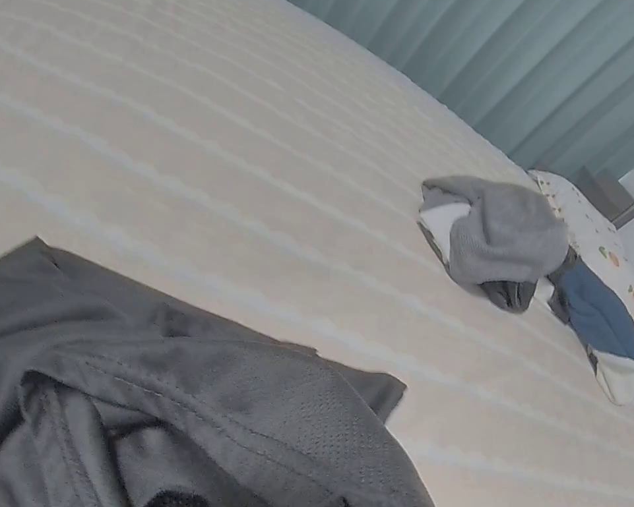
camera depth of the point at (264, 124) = 45 centimeters.
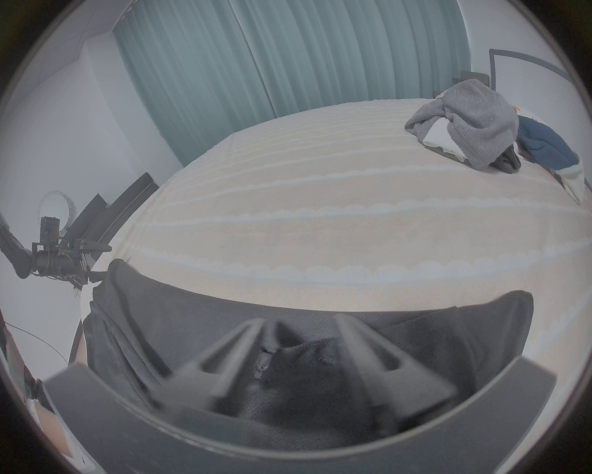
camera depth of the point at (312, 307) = 11 centimeters.
